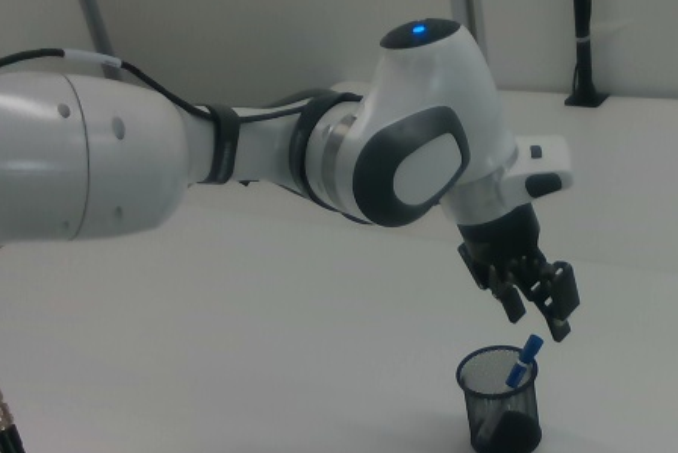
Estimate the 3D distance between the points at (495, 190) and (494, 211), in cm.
2.2
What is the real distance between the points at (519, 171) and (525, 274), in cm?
12.2
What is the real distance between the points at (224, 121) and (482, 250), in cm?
26.5
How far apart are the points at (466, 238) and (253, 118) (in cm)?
22.8
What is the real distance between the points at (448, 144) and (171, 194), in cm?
23.5
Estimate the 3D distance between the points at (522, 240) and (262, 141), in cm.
25.6
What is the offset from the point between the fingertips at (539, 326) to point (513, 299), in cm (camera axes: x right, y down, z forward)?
-2.7, -2.9, 0.8
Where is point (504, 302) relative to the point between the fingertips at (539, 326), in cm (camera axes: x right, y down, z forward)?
-3.7, -2.6, 0.0
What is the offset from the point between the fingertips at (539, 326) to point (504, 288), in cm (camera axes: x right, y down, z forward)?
-3.7, -4.0, -0.4
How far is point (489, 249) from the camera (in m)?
0.867
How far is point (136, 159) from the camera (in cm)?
58.7
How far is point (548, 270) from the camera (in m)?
0.877
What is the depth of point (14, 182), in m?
0.549
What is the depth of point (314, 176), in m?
0.773
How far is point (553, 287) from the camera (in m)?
0.873
